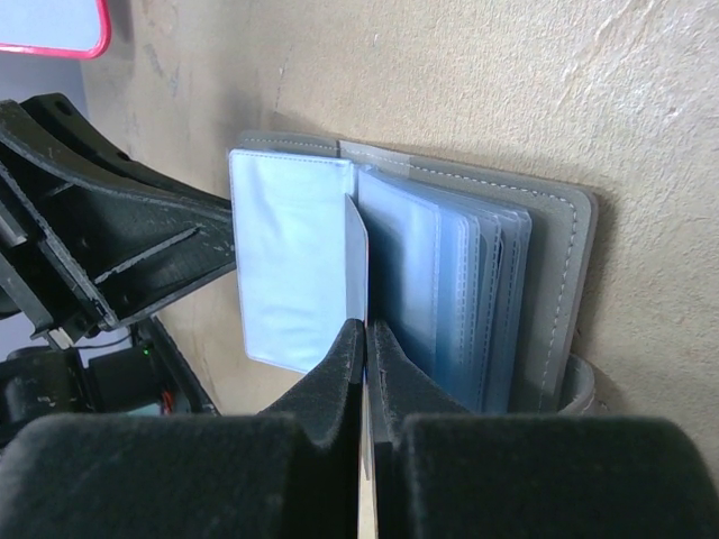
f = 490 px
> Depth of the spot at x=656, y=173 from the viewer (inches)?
about 3.8 in
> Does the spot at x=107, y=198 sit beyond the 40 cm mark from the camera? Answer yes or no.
no
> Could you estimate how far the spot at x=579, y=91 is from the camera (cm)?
about 10.5 cm
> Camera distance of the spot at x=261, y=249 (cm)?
about 20.1 cm
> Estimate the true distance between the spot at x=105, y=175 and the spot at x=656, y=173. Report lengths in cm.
about 19.6 cm
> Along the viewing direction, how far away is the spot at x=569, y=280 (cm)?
about 11.2 cm
